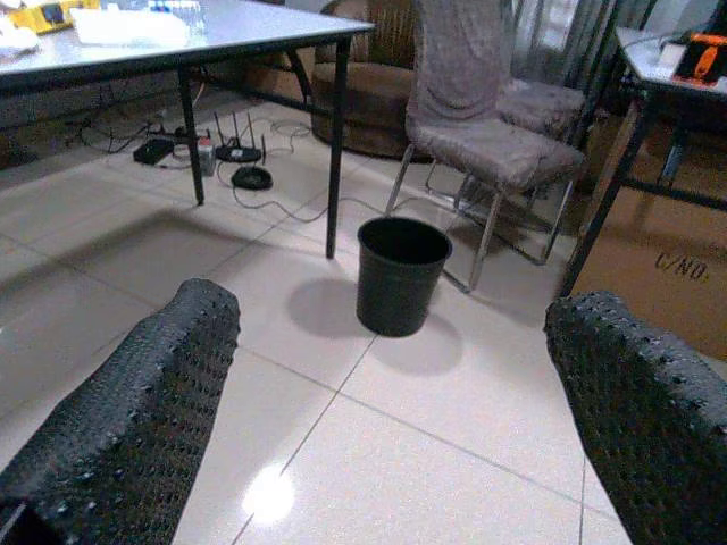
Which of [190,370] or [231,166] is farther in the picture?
[231,166]

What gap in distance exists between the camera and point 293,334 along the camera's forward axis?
1.160 meters

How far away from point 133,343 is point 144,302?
1.262m

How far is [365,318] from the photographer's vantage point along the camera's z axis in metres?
1.193

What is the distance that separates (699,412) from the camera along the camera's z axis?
61 mm

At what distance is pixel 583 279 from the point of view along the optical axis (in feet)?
4.261

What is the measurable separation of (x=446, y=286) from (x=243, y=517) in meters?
0.828

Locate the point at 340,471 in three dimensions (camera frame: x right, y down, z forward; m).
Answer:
(-0.046, 0.392, 0.883)

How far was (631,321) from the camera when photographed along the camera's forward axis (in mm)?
80

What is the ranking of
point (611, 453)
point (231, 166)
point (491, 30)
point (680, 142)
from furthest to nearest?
1. point (231, 166)
2. point (491, 30)
3. point (680, 142)
4. point (611, 453)

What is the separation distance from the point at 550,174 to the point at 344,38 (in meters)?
0.640

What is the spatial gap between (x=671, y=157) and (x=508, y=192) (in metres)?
0.352

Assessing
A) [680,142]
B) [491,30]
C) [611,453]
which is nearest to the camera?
[611,453]

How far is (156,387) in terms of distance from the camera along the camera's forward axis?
64 mm

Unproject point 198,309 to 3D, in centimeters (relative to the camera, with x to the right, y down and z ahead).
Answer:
(-3.1, 0.8, 8.6)

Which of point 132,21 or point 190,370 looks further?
point 132,21

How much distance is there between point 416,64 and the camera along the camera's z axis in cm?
134.5

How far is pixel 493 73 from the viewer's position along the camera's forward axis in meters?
1.482

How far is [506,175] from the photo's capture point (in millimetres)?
1150

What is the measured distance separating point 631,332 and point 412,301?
1.030 meters

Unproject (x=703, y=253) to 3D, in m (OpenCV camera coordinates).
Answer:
(0.832, -0.034, 1.123)

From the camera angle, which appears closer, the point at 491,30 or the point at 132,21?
the point at 132,21

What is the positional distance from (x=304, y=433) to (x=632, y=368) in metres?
0.941
